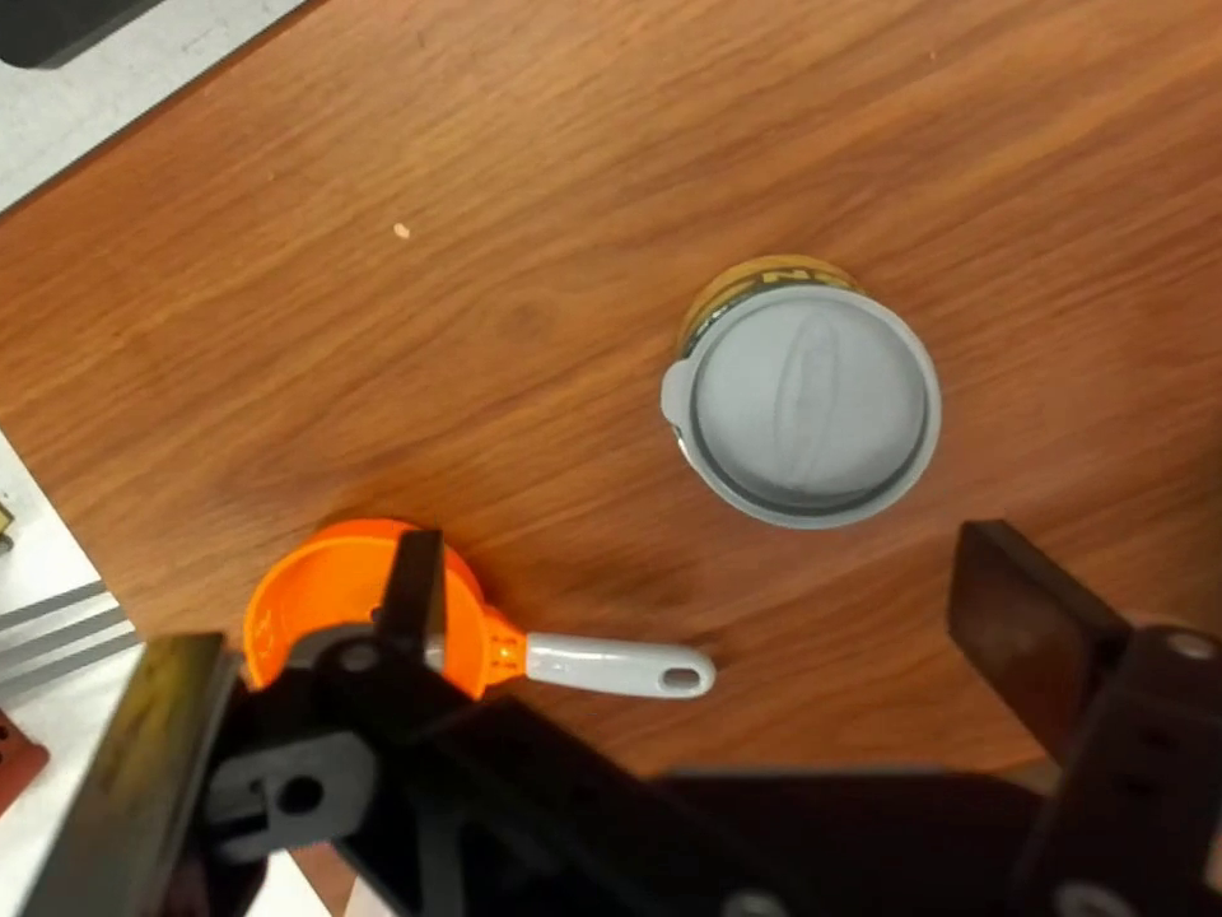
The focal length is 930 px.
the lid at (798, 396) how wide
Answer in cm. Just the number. 6.5
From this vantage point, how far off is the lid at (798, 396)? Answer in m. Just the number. 0.244
